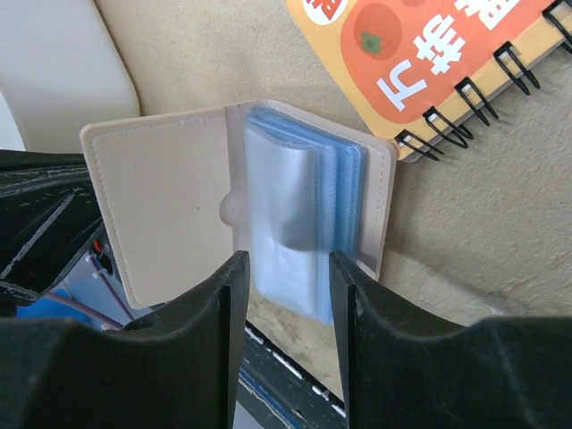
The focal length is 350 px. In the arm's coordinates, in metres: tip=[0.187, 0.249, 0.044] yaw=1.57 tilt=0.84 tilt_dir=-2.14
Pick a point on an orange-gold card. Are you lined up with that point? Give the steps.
Orange-gold card: at (398, 55)
Spot straight below the gripper: (301, 249)
Offset right in the picture ≈ 0.029 m
Offset up in the picture ≈ 0.078 m
Picture right, in the arm's axes = (cos(yaw), sin(yaw)) = (cos(1.57), sin(1.57)) = (0.001, 1.000)
Picture up, in the arm's axes = (-sin(yaw), cos(yaw)) = (-1.000, 0.001)
Move = offset right * picture right + offset up * picture up = 0.029 * (0.001, 1.000) + 0.078 * (-1.000, 0.001) = (-0.078, 0.029) m
Target = tip + move = (0.187, 0.249) + (-0.078, 0.029) = (0.109, 0.278) m
Distance to move = sqrt((-0.078)^2 + 0.029^2) = 0.083 m
Lined up (within 0.02 m)? 0.083 >= 0.02, so no
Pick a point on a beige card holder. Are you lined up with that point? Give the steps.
Beige card holder: at (167, 173)
Spot straight below the gripper: (301, 249)
Offset right in the picture ≈ -0.056 m
Offset up in the picture ≈ 0.029 m
Picture right, in the arm's axes = (cos(yaw), sin(yaw)) = (cos(1.57), sin(1.57)) = (0.001, 1.000)
Picture up, in the arm's axes = (-sin(yaw), cos(yaw)) = (-1.000, 0.001)
Move = offset right * picture right + offset up * picture up = -0.056 * (0.001, 1.000) + 0.029 * (-1.000, 0.001) = (-0.029, -0.056) m
Target = tip + move = (0.187, 0.249) + (-0.029, -0.056) = (0.158, 0.193) m
Distance to move = sqrt((-0.029)^2 + (-0.056)^2) = 0.063 m
Lined up (within 0.02 m)? 0.063 >= 0.02, so no
